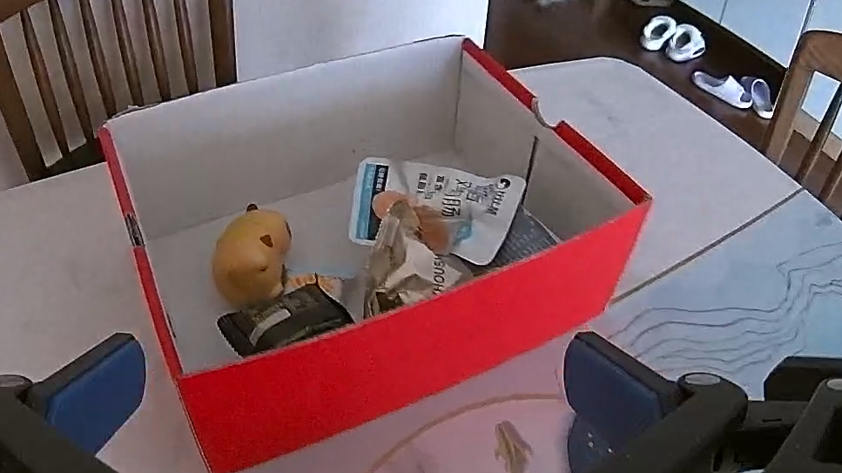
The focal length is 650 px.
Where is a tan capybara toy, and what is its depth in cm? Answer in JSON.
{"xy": [251, 257], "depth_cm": 39.4}
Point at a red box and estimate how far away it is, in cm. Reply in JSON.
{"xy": [396, 370], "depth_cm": 32.8}
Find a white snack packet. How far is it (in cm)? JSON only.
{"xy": [440, 205], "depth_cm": 42.1}
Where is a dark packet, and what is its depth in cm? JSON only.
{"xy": [279, 322], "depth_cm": 35.4}
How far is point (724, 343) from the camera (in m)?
0.395
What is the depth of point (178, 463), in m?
0.335
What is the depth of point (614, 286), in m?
0.398
